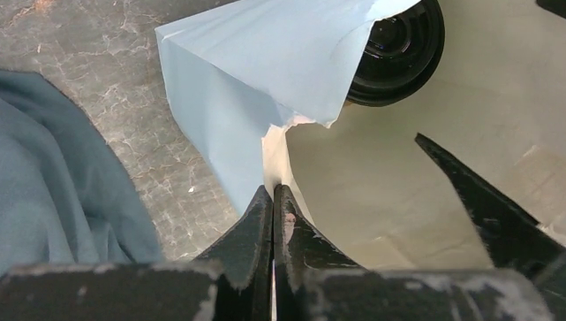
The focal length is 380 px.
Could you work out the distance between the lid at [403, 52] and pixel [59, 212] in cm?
~26.3 centimetres
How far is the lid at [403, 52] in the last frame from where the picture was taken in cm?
~28.1 centimetres
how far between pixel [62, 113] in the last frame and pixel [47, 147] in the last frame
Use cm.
~6.1 centimetres
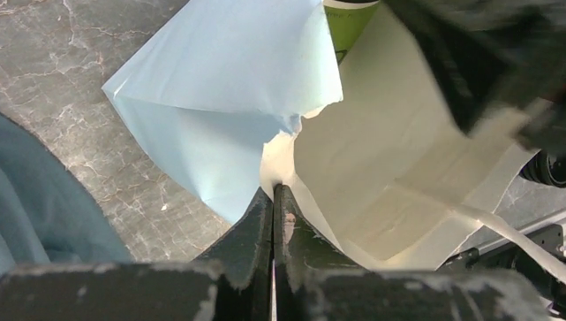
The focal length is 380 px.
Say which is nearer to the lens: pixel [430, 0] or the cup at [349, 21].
pixel [430, 0]
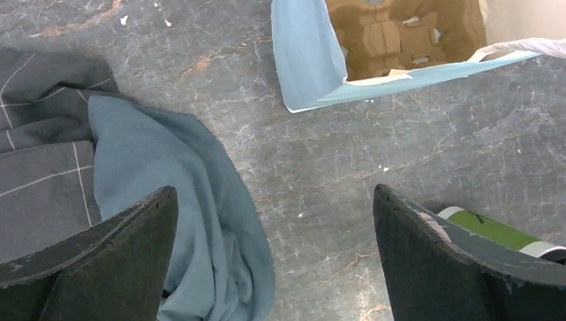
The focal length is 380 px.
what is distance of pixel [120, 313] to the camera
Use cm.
~9.6 centimetres
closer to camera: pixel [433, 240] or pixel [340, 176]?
pixel [433, 240]
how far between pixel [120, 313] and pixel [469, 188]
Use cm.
~43.8 centimetres
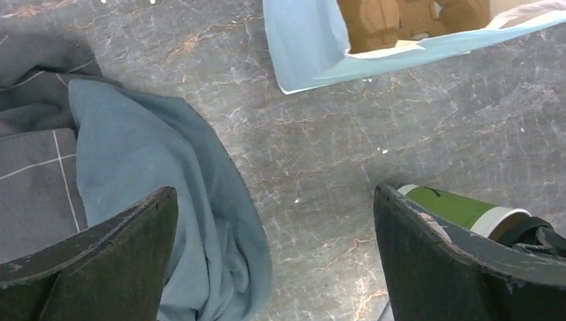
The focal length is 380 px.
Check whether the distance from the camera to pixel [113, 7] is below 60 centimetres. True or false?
true
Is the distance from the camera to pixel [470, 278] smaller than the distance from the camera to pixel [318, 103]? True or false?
true
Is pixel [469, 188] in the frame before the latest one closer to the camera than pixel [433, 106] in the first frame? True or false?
false
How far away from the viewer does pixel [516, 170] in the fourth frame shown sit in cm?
~43.8 centimetres
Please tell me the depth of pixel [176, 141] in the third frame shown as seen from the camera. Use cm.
~35.5 centimetres
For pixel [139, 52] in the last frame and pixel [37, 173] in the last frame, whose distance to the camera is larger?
pixel [139, 52] in the last frame
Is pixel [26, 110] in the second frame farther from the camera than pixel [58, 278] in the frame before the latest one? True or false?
true
